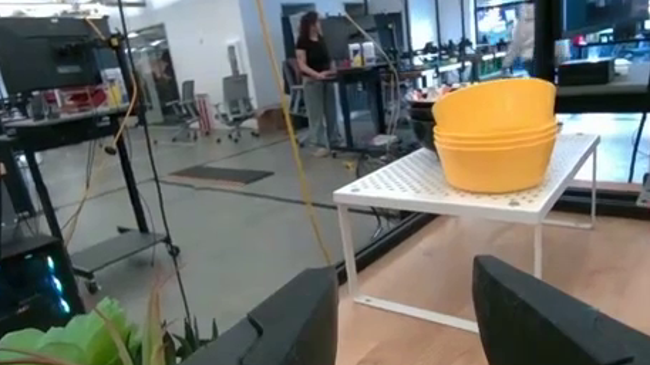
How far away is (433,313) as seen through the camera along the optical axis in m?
0.493

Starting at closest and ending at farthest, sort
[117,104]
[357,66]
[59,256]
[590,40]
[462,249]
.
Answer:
[462,249]
[590,40]
[59,256]
[117,104]
[357,66]

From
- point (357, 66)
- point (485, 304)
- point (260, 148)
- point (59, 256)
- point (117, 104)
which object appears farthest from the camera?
point (260, 148)

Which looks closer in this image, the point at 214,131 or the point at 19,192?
the point at 19,192

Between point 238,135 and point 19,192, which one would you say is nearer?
point 19,192

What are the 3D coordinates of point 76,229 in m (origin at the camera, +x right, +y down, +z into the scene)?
(-1.778, 0.339, 3.417)

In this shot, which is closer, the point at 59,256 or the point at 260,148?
the point at 59,256

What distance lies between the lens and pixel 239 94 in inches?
210.59

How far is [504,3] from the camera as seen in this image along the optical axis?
14.280ft

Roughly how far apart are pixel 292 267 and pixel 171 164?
2920 mm

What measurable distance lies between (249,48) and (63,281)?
3659mm

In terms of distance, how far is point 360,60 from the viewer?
13.978 ft

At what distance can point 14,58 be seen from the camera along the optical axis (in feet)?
7.571

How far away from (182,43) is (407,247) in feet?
17.124

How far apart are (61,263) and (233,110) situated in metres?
3.406

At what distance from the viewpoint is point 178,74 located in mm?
5356

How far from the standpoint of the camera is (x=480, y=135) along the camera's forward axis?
0.404 metres

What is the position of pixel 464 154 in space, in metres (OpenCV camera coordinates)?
(0.128, -0.026, 0.415)

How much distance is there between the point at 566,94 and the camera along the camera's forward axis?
1061 mm

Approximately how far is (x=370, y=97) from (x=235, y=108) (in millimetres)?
1724

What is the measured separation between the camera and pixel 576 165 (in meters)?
0.479

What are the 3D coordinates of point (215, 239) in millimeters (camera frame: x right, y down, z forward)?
(-726, 382, 3137)

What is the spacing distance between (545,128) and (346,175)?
359.3 cm
